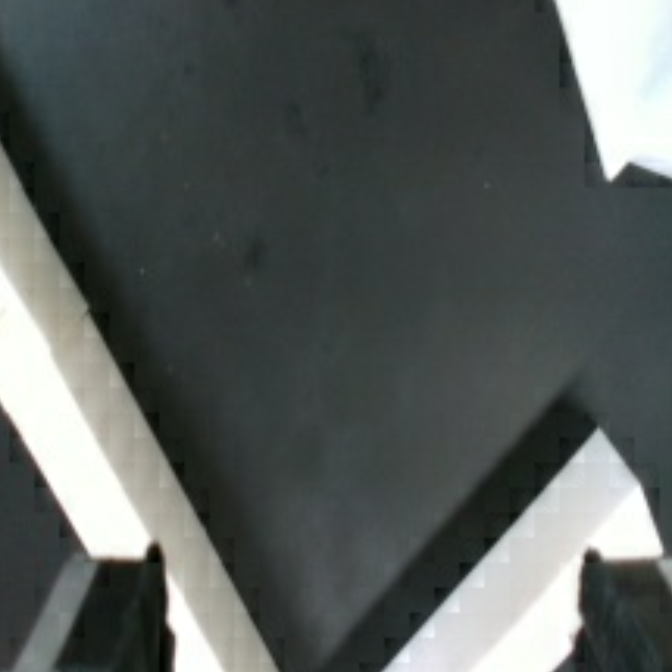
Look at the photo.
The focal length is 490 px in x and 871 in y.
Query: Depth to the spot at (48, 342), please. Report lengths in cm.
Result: 16.8 cm
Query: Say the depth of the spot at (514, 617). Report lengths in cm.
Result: 19.5 cm
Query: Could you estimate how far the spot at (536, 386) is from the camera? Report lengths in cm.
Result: 20.9 cm
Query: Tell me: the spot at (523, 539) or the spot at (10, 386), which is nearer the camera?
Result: the spot at (10, 386)
